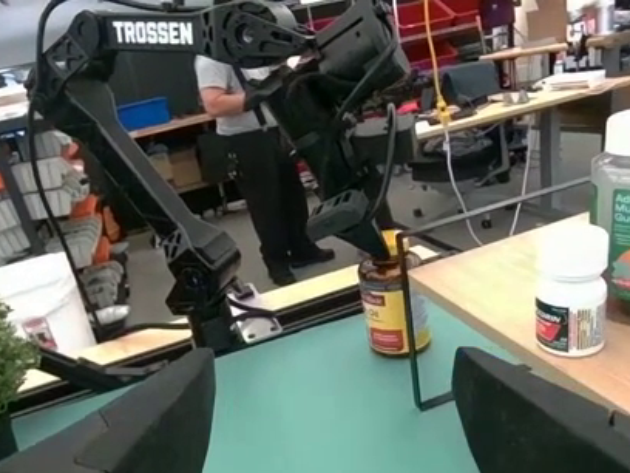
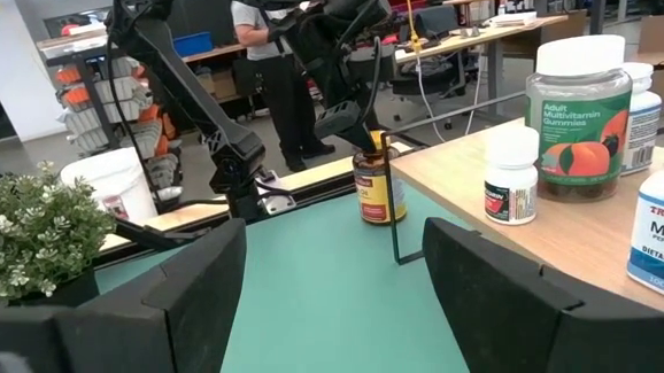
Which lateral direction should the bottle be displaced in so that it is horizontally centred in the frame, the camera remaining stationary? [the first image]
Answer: left
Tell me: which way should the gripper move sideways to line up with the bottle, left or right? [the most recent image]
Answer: right
